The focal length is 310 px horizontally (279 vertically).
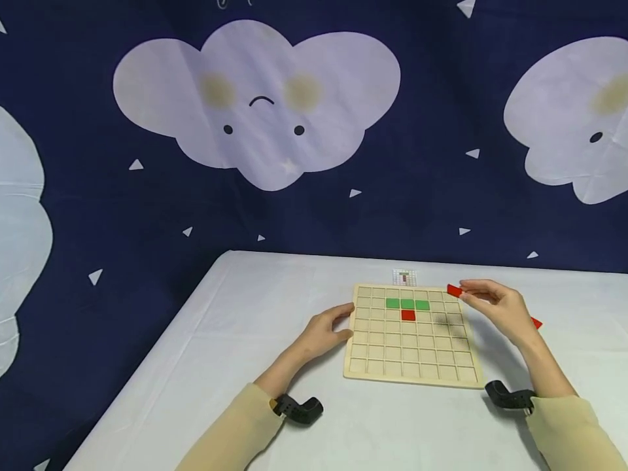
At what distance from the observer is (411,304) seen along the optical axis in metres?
0.594

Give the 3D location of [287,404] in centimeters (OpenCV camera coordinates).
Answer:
(-3.5, 26.1, 43.4)

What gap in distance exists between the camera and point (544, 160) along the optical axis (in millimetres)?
477

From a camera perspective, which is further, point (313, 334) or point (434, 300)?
point (434, 300)

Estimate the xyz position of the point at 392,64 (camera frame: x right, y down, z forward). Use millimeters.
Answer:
(120, -287, 459)

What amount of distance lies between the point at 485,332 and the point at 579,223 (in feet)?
1.021

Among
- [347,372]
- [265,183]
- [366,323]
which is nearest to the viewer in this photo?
[347,372]

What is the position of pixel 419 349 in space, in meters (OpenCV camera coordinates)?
(0.182, 0.219, 0.512)

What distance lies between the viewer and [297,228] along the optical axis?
0.714 meters

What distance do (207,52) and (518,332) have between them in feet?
2.114

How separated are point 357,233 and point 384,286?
0.144 metres

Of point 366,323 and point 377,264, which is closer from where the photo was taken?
point 366,323

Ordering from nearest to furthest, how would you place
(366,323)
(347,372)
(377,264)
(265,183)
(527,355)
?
1. (527,355)
2. (347,372)
3. (366,323)
4. (265,183)
5. (377,264)

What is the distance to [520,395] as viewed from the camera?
1.256 feet

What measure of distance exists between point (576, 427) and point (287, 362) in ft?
1.217

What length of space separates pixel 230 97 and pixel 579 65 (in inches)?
20.61

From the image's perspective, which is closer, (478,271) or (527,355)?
(527,355)

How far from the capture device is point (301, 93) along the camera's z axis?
1.635 feet

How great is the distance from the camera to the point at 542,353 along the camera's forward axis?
1.245ft

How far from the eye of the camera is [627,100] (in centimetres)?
41.8

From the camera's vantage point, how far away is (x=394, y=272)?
0.681 m

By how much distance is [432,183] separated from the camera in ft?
1.890

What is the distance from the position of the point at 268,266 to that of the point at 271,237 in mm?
77
